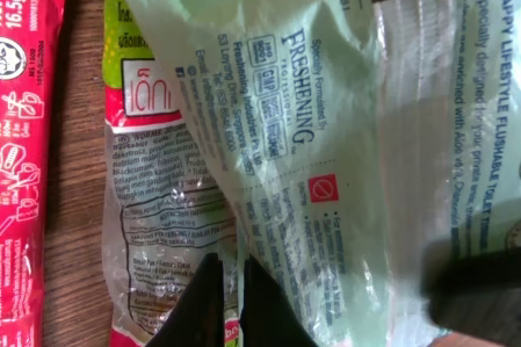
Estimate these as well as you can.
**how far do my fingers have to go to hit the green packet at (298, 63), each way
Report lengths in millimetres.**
right: 12, up: 55 and back: 4

